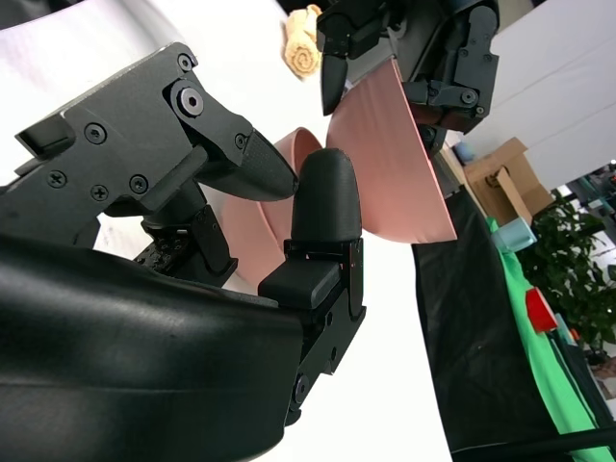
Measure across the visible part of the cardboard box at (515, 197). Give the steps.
Actual size ≈ 40.1 cm
Edge pixels: (490, 154), (530, 221)
Apparent size = √((530 - 490)² + (221 - 154)²) = 78 px
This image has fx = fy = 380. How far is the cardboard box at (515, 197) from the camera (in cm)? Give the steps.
Distance from the camera = focal length · actual size / apparent size = 380 · 40.1 / 78 = 195.4 cm
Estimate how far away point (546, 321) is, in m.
0.813
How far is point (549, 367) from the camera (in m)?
0.728
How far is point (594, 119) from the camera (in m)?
2.082
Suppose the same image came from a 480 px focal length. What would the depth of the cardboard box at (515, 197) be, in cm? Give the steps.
Distance from the camera = focal length · actual size / apparent size = 480 · 40.1 / 78 = 246.8 cm
